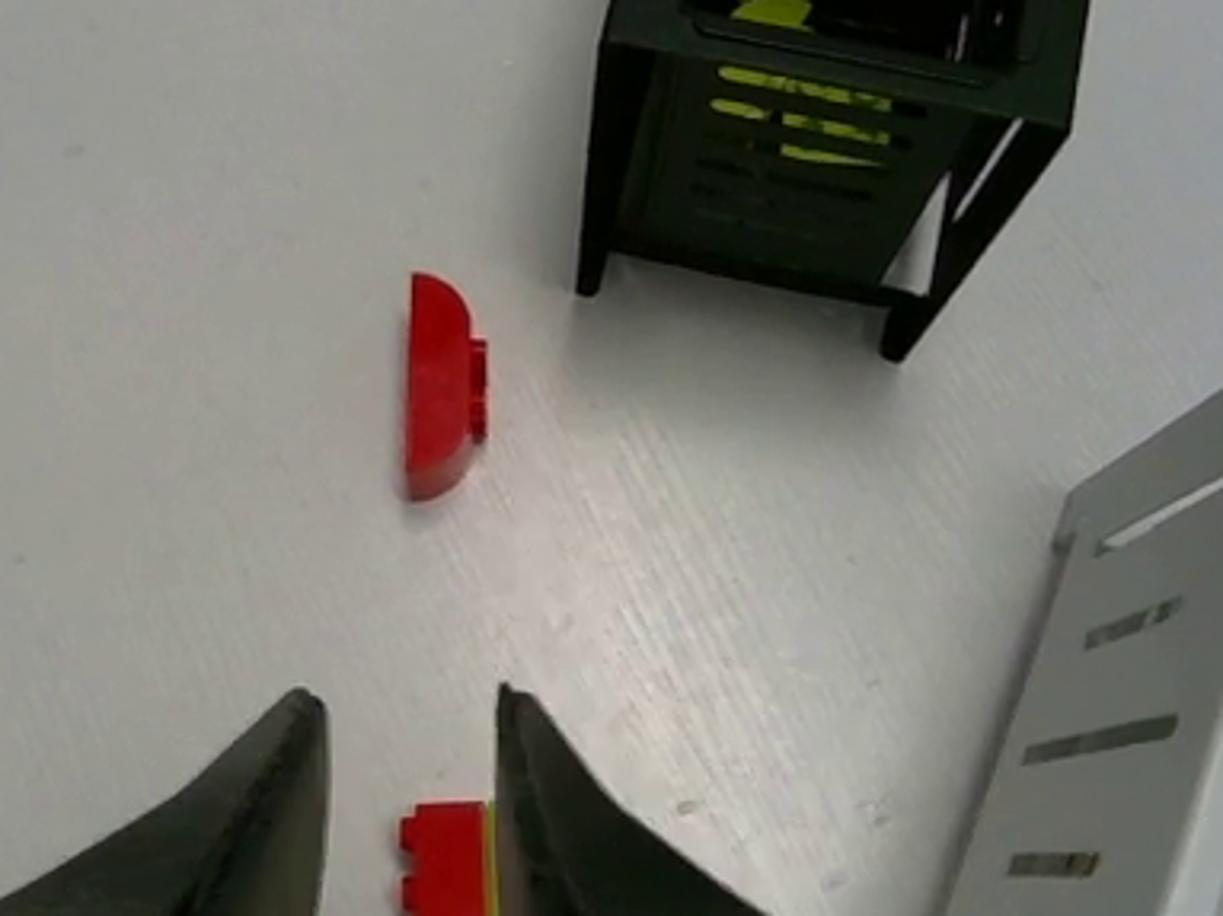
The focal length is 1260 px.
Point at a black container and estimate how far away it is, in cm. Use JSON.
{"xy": [841, 145], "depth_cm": 31.4}
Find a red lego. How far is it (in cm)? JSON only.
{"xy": [445, 895], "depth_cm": 33.4}
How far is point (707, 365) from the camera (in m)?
0.40
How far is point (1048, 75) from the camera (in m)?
0.28
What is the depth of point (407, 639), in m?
0.38
